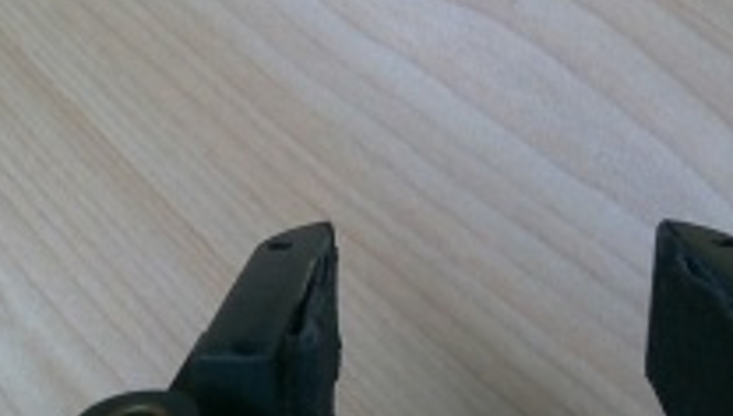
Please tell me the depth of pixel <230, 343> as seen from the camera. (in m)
0.073 m
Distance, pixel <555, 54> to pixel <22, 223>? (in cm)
11.5 cm
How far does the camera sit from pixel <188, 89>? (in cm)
16.6 cm
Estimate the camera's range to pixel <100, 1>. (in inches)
6.9 in
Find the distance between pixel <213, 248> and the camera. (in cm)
15.5 cm
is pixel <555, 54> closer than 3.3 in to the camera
nope
